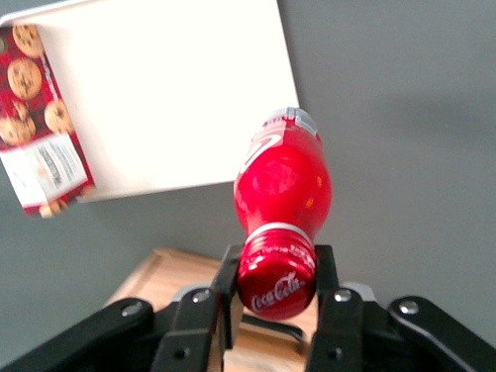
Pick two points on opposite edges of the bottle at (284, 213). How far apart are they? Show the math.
True size ≈ 4.2 cm
Opposite edges: (238, 213), (327, 213)
Apparent size = 327 - 238 = 89 px
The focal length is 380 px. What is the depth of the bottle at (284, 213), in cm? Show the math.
Distance from the camera = focal length * true size / apparent size = 380 * 4.2 / 89 = 17.9 cm
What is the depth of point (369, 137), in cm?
47.4
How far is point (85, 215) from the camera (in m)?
0.556
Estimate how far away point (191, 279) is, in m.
0.530
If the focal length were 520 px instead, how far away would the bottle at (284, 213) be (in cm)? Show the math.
Distance from the camera = focal length * true size / apparent size = 520 * 4.2 / 89 = 24.5 cm
